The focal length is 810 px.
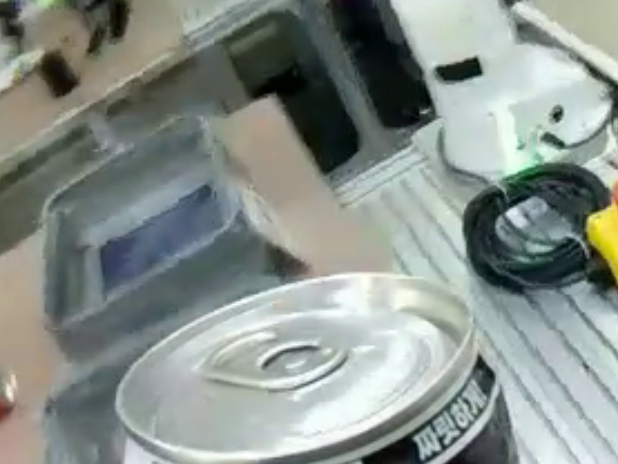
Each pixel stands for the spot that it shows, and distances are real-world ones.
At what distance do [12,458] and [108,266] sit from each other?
0.824 ft

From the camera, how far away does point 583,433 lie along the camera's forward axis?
0.66 metres

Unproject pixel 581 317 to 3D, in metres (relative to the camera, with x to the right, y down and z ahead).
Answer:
(0.259, 0.080, 0.739)

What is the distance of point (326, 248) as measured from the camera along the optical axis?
76.5 centimetres

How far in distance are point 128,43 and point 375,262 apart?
141.0 centimetres

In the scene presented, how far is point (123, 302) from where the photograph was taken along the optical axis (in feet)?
2.33

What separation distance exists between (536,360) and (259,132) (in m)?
0.44

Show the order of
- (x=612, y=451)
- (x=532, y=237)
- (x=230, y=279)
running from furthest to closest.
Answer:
(x=532, y=237) > (x=230, y=279) > (x=612, y=451)

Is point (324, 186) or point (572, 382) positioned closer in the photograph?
point (572, 382)

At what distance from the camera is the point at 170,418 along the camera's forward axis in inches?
4.22

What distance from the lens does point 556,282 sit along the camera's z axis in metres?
0.78

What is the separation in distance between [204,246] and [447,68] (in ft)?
1.12

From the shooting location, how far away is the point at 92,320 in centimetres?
71.2

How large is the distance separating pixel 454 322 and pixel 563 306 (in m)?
0.69

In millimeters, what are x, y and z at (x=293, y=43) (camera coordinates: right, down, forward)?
(-48, -576, 2428)

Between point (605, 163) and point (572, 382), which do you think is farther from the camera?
point (605, 163)

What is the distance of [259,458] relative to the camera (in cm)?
9.4

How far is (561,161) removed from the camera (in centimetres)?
85.8

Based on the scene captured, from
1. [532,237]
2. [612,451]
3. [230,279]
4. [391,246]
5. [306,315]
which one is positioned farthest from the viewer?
[391,246]

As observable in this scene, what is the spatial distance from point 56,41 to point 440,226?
1645 mm

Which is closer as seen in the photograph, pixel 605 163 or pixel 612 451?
pixel 612 451

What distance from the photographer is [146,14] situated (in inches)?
80.47

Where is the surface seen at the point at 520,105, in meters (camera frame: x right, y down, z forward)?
(0.236, -0.142, 0.877)
